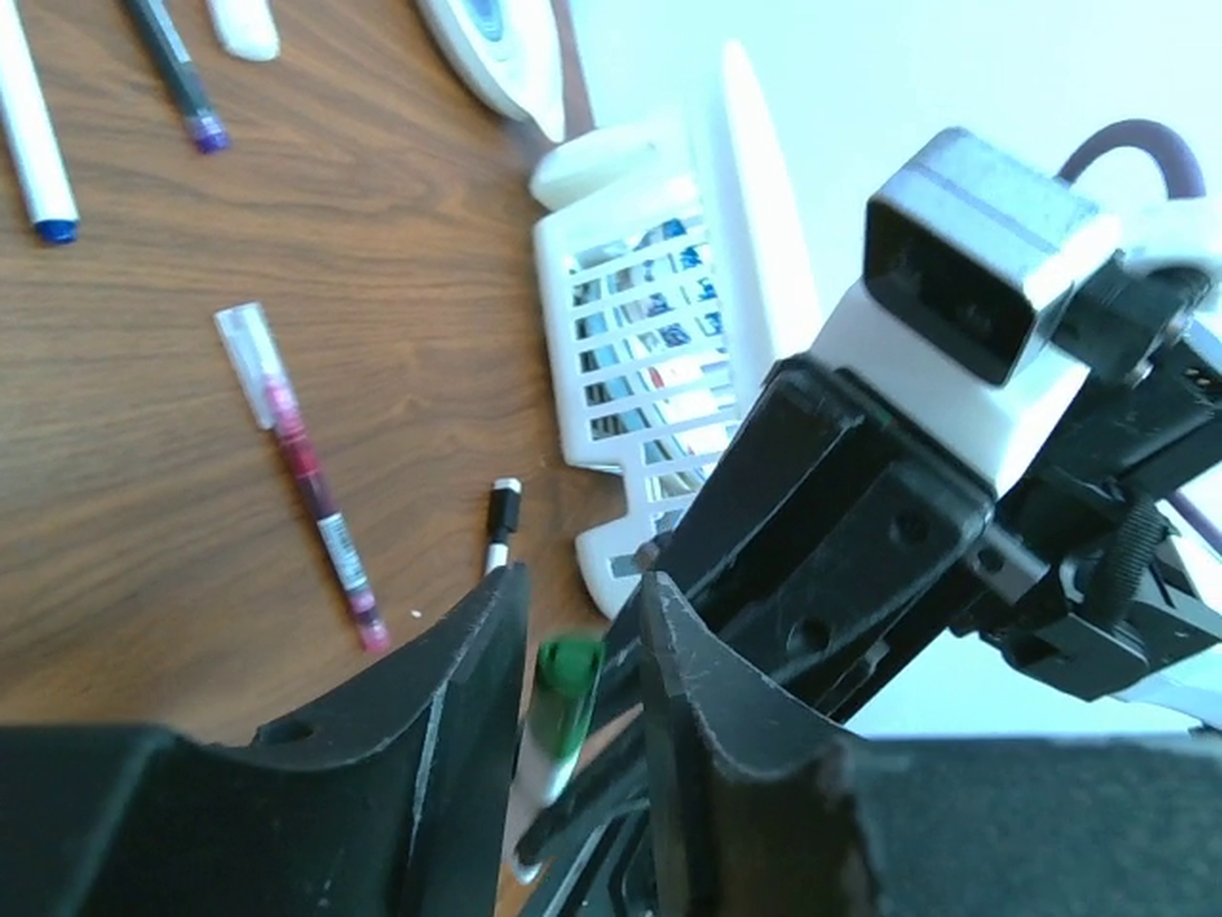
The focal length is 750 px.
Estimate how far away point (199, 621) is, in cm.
23.3
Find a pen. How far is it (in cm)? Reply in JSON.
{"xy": [44, 153], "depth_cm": 20.7}
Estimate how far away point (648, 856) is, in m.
0.481
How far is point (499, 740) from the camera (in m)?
0.114
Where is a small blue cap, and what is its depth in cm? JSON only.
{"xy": [52, 230], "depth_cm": 20.7}
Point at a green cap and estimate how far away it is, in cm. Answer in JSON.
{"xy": [566, 667], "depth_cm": 13.7}
